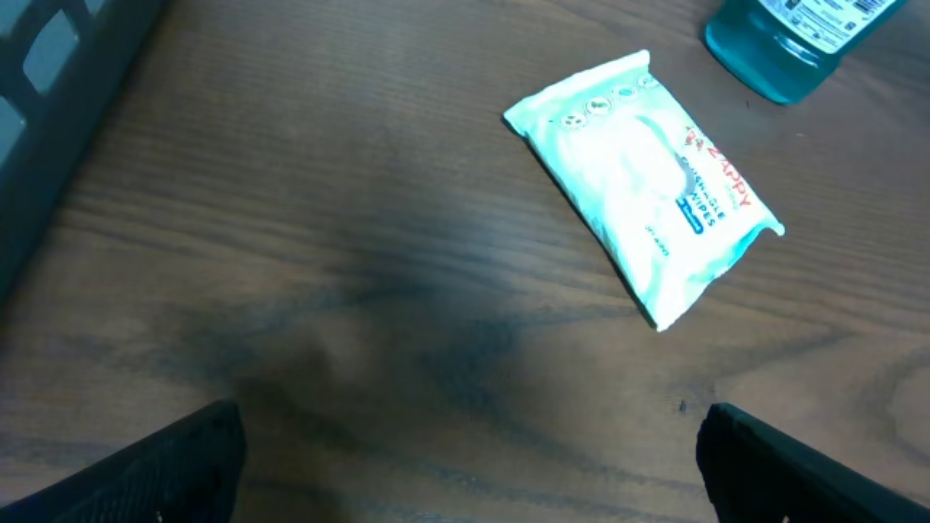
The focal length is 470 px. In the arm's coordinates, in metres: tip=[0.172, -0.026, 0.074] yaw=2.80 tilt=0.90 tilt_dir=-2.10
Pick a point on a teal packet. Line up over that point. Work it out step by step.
Teal packet: at (673, 211)
Where the gripper would land: (409, 450)
Error right in the image ≈ 0.105 m
Error up in the image ≈ 0.097 m
Image right, in the arm's axes = (cos(yaw), sin(yaw)) = (cos(2.80), sin(2.80)) = (-0.942, 0.335)
Image up, in the arm's axes = (-sin(yaw), cos(yaw)) = (-0.335, -0.942)
Move = error right * image right + error up * image up = 0.105 * (-0.942, 0.335) + 0.097 * (-0.335, -0.942) = (-0.131, -0.056) m
Goal = tip + move = (0.172, -0.026) + (-0.131, -0.056) = (0.041, -0.082) m
Length of the move = sqrt((-0.131)^2 + (-0.056)^2) = 0.142 m
Already lined up (within 0.02 m)? 0.142 >= 0.02, so no
